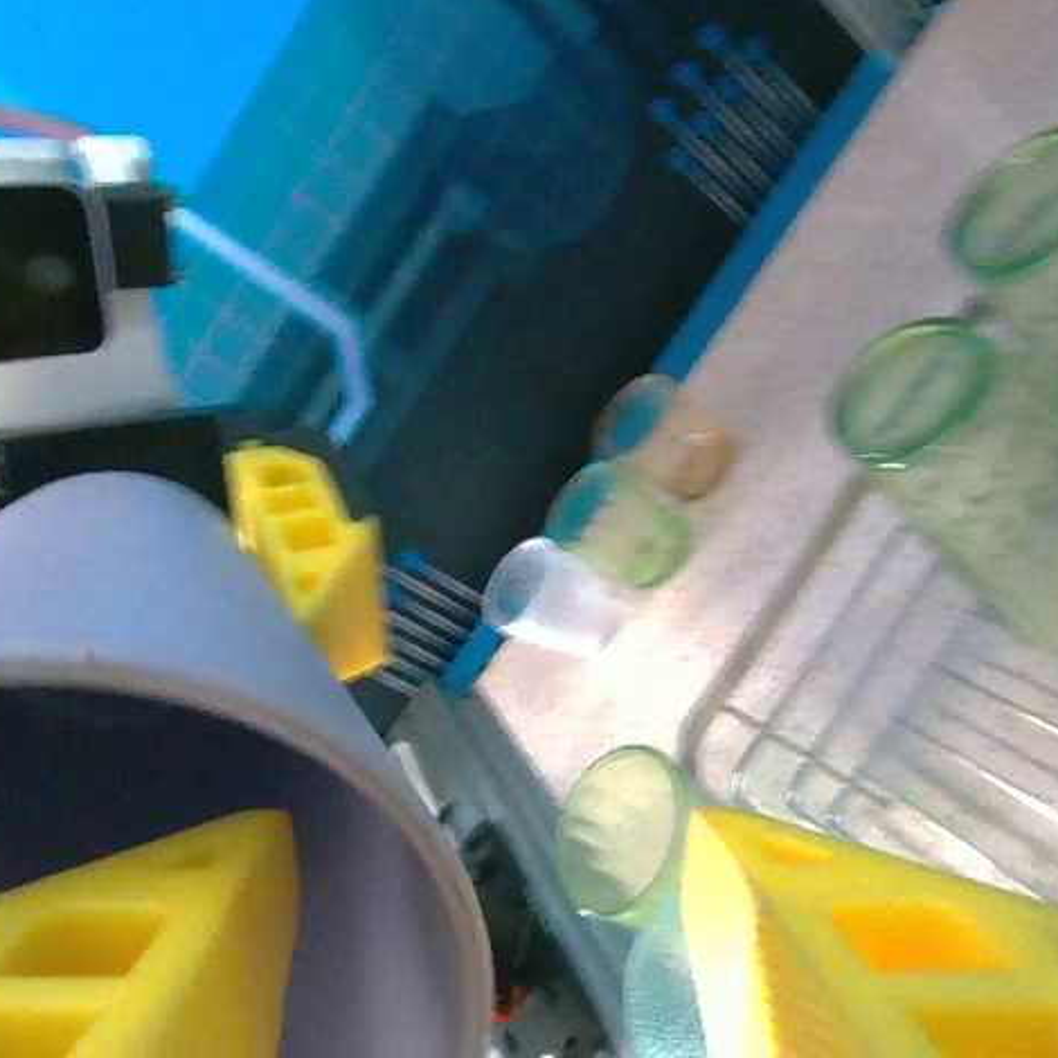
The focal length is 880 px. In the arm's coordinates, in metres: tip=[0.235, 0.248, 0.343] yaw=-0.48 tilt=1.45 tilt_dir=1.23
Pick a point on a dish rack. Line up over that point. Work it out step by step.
Dish rack: pixel (885, 719)
Where the gripper would land: (489, 854)
Gap right in the picture ~ -0.066 m (as if seen from straight overhead; perspective puts the point's pixel right of the landing spot)
Gap up in the picture ~ 0.239 m
Picture right, in the arm's axes = (cos(yaw), sin(yaw)) = (cos(-0.48), sin(-0.48)) = (0.887, -0.462)
Picture up, in the arm's axes = (-sin(yaw), cos(yaw)) = (0.462, 0.887)
Move = gap right * picture right + gap up * picture up = -0.066 * (0.887, -0.462) + 0.239 * (0.462, 0.887) = (0.052, 0.242) m
New position = tip + move = (0.235, 0.248) + (0.052, 0.242) = (0.287, 0.490) m
Length of the move = sqrt(0.052**2 + 0.242**2) = 0.248 m
Lined up before the move (within 0.02 m)? 0.248 >= 0.02, so no
